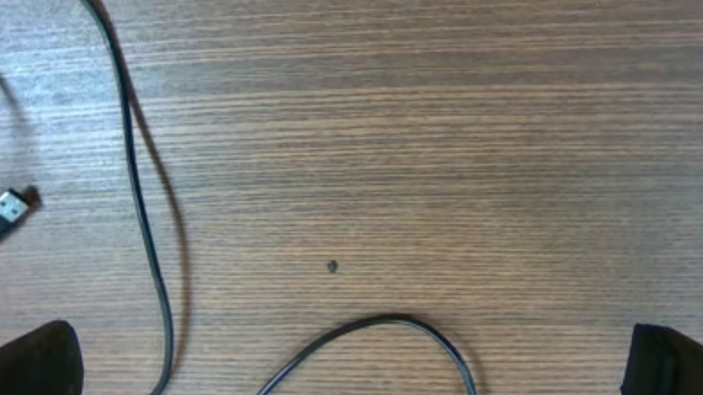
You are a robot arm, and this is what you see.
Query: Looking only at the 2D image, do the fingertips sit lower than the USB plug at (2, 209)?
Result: Yes.
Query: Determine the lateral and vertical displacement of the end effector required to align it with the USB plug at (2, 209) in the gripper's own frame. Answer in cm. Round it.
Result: Move the gripper 16 cm to the left and 6 cm down.
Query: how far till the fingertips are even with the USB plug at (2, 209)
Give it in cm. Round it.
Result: 15 cm ahead.
